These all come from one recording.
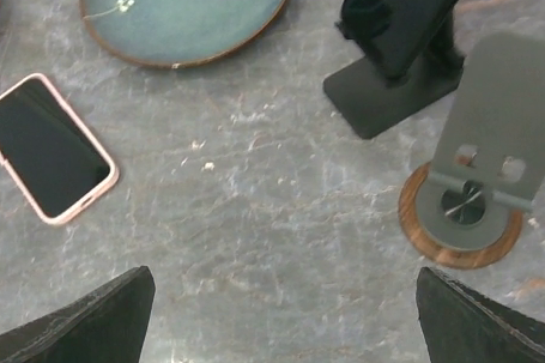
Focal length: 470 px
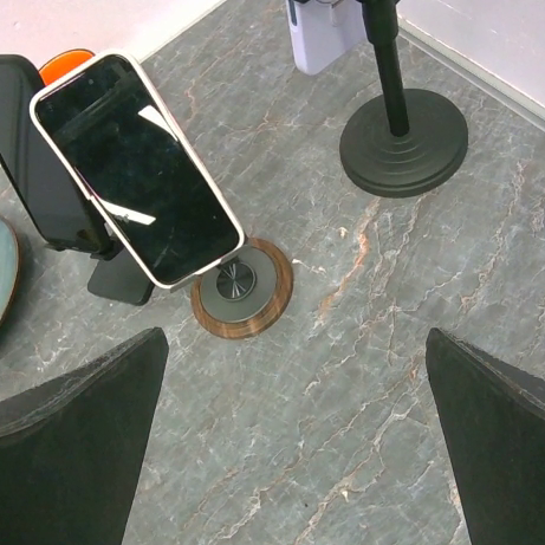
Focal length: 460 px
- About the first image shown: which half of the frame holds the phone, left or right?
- left
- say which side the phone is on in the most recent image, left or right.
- left
